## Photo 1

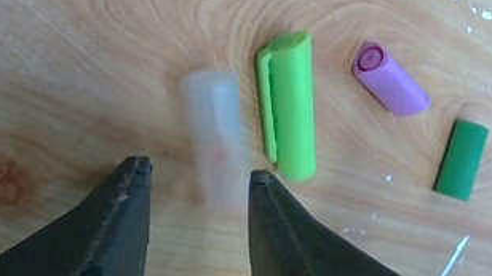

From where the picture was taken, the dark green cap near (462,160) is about 0.240 meters away.
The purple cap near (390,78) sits 0.195 meters from the camera.
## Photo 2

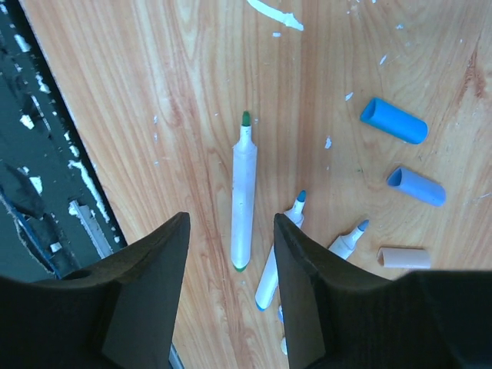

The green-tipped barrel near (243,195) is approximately 0.013 meters in width.
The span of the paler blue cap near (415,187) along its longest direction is 0.032 meters.
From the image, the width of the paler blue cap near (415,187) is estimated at 0.012 meters.
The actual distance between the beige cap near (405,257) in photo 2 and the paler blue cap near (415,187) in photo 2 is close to 0.057 meters.
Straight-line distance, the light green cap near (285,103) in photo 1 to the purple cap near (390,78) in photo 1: 0.044 meters.
